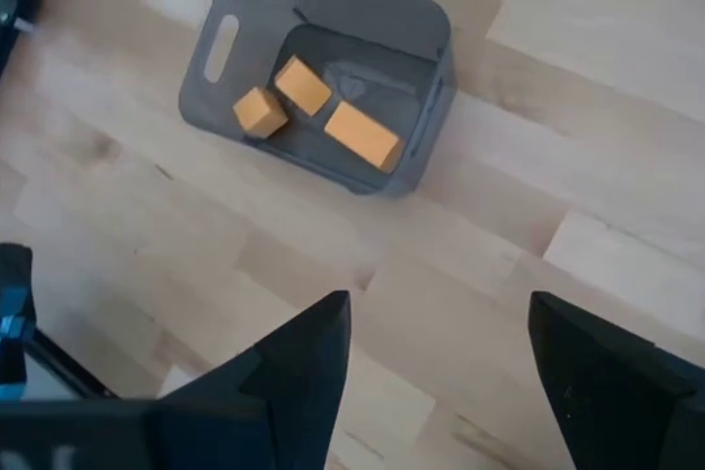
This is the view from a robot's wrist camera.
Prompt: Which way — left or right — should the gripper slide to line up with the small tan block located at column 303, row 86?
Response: left

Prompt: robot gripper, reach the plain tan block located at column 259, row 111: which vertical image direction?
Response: up

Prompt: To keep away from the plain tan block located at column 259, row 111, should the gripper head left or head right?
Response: right

